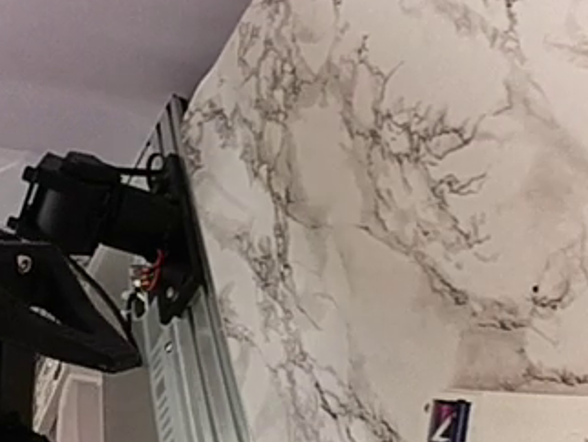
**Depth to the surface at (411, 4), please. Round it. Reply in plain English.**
38 centimetres from the camera.

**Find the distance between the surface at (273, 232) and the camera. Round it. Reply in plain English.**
Roughly 44 centimetres.

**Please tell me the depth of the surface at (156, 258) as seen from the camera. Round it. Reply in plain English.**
Roughly 58 centimetres.

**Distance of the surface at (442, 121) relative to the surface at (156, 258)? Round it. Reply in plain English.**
Around 34 centimetres, point to point.

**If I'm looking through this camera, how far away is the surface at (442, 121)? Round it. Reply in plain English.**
Approximately 33 centimetres.

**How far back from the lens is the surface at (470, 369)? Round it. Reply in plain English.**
Depth: 26 centimetres.

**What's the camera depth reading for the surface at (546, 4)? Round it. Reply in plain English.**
About 28 centimetres from the camera.

